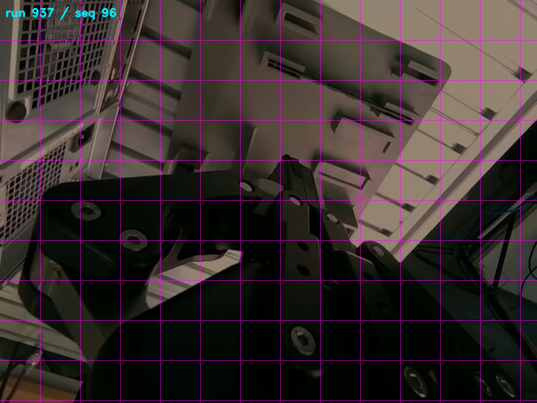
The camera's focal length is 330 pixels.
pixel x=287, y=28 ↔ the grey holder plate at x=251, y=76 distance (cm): 5.6
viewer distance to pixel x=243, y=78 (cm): 29.6
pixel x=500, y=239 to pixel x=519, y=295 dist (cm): 36.6
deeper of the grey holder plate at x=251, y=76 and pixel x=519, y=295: pixel x=519, y=295
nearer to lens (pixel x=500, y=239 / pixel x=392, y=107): pixel x=392, y=107
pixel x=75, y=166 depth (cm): 31.2
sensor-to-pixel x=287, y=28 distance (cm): 25.2
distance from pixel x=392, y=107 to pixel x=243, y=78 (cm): 13.2
